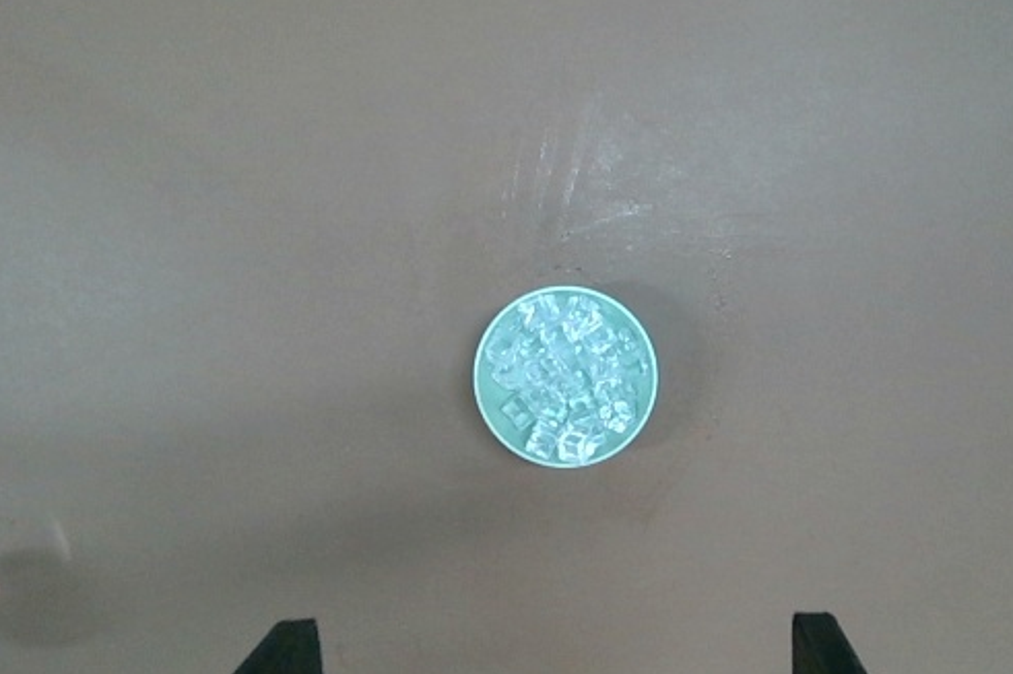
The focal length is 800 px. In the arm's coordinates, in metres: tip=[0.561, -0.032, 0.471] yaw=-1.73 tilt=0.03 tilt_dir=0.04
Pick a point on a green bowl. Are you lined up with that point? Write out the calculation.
Green bowl: pixel (504, 407)
Going straight down, the gripper lands at: (594, 367)
Error right in the picture ≈ -0.067 m
Error up in the picture ≈ -0.028 m
Picture right, in the arm's axes = (cos(yaw), sin(yaw)) = (cos(-1.73), sin(-1.73)) = (-0.159, -0.987)
Picture up, in the arm's axes = (-sin(yaw), cos(yaw)) = (0.987, -0.159)
Move = error right × picture right + error up × picture up = -0.067 × (-0.159, -0.987) + (-0.028) × (0.987, -0.159) = (-0.017, 0.071) m
New position = tip + move = (0.561, -0.032) + (-0.017, 0.071) = (0.544, 0.039) m
Distance to move = √((-0.017)² + 0.071²) = 0.073 m
Lined up (within 0.02 m)? 0.073 ≥ 0.02, so no
